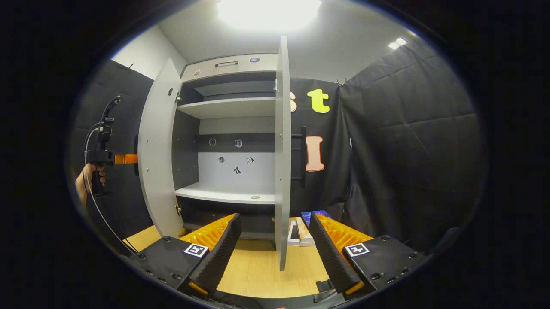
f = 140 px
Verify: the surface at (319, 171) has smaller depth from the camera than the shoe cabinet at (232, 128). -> No.
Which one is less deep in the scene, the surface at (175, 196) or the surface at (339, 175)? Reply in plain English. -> The nearer to the camera, of the surface at (175, 196) and the surface at (339, 175), is the surface at (175, 196).
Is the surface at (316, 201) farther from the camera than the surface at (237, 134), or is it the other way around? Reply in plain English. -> Comparing the surface at (237, 134) and the surface at (316, 201), the more distant object is the surface at (316, 201).
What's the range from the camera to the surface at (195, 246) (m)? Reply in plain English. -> The surface at (195, 246) has a depth from the camera of 0.062 meters.
